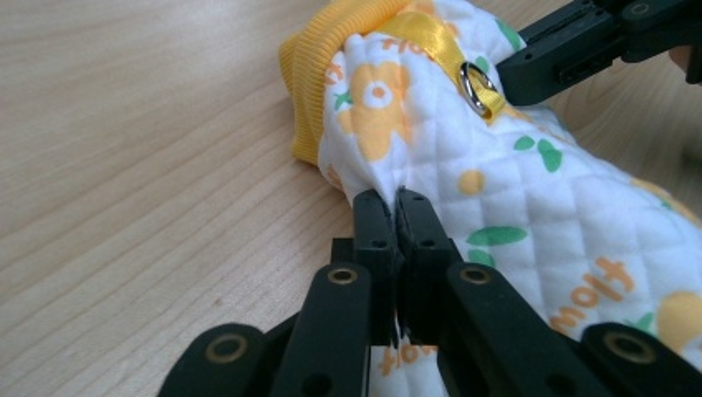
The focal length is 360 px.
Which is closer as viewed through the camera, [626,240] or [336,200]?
[626,240]

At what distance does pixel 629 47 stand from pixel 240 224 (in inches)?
6.20

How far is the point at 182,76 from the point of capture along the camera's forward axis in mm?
172

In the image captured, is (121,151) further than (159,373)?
Yes

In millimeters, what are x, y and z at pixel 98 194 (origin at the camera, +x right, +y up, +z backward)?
(-96, 2, -136)

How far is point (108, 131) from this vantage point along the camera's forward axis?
0.15m

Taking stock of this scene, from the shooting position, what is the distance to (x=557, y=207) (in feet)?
0.27

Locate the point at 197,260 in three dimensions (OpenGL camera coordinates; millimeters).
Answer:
(-57, -23, -132)

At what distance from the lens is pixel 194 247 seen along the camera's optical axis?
13.5 centimetres

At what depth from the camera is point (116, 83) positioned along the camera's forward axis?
16.2 cm

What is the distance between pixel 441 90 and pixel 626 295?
0.06 meters

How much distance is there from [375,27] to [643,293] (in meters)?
0.10

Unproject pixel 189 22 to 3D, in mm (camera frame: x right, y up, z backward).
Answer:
(-86, 94, -191)

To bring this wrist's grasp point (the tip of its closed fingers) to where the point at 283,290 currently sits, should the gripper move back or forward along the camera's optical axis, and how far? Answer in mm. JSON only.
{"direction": "forward", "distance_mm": 21}

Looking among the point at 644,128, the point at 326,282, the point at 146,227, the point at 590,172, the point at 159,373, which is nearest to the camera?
the point at 326,282

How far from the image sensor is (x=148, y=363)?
0.11 meters

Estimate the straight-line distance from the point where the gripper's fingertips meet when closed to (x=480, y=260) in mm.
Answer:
34

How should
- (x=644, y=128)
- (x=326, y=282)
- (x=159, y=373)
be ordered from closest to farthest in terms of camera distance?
(x=326, y=282), (x=159, y=373), (x=644, y=128)

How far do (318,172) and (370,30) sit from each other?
6.6 cm

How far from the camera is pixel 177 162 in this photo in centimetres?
15.0

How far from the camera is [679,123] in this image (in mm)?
248

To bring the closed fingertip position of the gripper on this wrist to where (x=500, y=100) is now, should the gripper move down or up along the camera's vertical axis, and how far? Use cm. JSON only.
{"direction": "up", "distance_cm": 3.7}

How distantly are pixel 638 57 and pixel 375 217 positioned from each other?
12.0cm

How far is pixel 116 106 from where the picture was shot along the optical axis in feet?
0.51

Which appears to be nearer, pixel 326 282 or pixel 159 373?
pixel 326 282

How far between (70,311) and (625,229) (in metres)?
0.16

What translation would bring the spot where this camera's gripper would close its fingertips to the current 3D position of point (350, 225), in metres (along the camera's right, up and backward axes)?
(-0.010, -0.004, -0.040)
